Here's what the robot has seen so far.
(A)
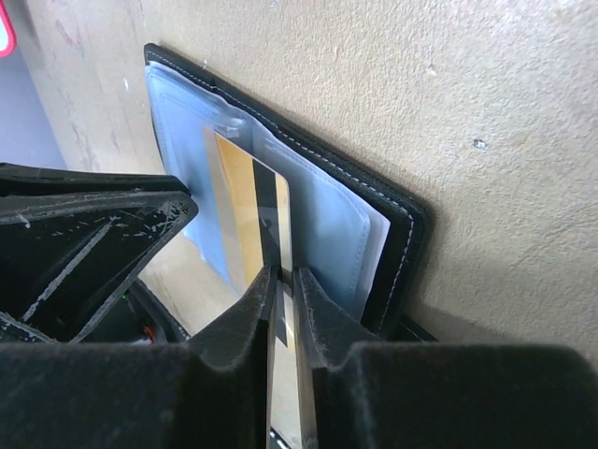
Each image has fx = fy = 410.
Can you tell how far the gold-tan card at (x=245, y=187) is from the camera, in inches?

5.9 in

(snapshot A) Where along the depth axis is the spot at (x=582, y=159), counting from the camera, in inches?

2.8 in

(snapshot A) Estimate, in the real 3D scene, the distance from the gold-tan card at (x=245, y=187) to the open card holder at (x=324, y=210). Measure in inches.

1.5 in

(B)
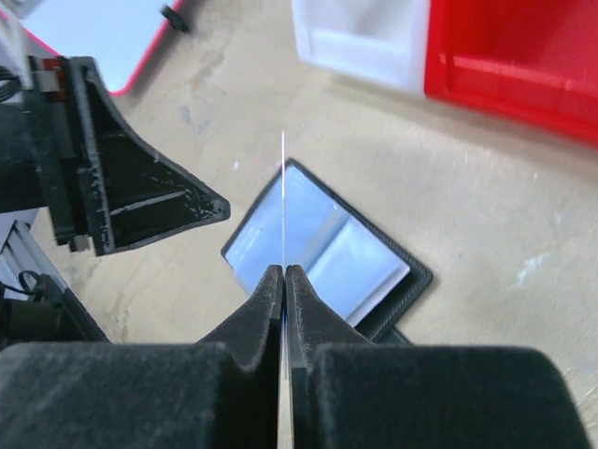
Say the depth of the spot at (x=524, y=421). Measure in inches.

1.2 in

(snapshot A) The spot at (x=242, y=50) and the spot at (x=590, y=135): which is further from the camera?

the spot at (x=242, y=50)

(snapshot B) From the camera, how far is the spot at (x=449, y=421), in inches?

1.2 in

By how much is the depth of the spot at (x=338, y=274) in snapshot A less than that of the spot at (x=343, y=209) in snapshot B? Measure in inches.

6.4 in

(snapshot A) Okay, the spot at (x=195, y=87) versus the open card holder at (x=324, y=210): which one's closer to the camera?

the open card holder at (x=324, y=210)

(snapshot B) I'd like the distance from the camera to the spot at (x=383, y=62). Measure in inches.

10.4 in

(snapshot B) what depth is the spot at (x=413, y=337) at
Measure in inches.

9.6 in

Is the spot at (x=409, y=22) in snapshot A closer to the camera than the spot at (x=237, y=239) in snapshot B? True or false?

true

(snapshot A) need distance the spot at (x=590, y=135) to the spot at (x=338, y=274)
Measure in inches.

3.0 in

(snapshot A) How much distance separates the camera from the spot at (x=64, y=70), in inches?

14.3 in

